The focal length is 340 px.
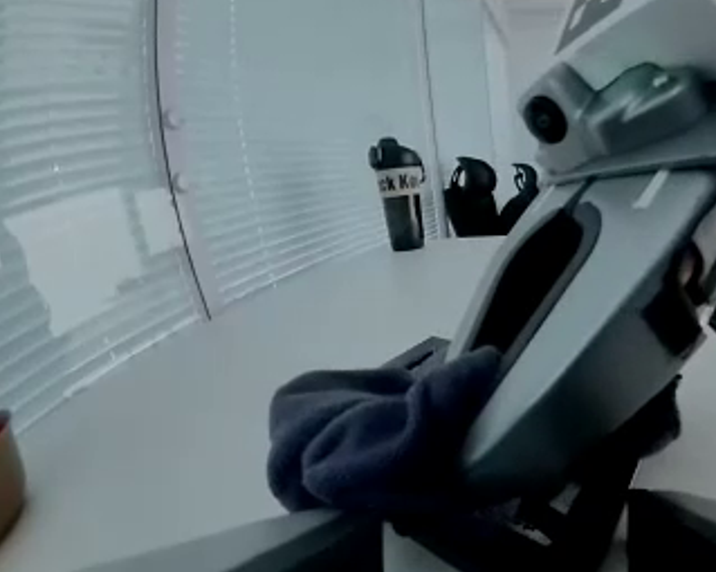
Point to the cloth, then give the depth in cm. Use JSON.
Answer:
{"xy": [358, 431], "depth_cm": 9.8}

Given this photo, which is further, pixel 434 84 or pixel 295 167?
pixel 434 84

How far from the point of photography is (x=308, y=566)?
5.4cm

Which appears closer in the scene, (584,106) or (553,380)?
(553,380)

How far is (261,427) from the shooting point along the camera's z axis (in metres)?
0.206

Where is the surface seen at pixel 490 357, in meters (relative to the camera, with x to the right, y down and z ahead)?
(0.041, 0.023, 0.100)

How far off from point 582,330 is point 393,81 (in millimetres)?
1225

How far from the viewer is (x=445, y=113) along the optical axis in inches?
55.84

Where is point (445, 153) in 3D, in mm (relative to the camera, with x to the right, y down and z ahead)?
(344, -582, 1417)

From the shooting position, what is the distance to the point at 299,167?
2.568 ft

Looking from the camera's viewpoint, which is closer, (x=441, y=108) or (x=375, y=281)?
(x=375, y=281)

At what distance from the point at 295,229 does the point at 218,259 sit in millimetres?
200

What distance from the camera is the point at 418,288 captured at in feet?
1.384

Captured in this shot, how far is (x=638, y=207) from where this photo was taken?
0.245ft

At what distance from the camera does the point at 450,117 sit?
1462mm

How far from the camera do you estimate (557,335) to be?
0.266 ft

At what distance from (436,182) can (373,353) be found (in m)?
1.192

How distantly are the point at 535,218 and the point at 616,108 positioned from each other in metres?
0.053
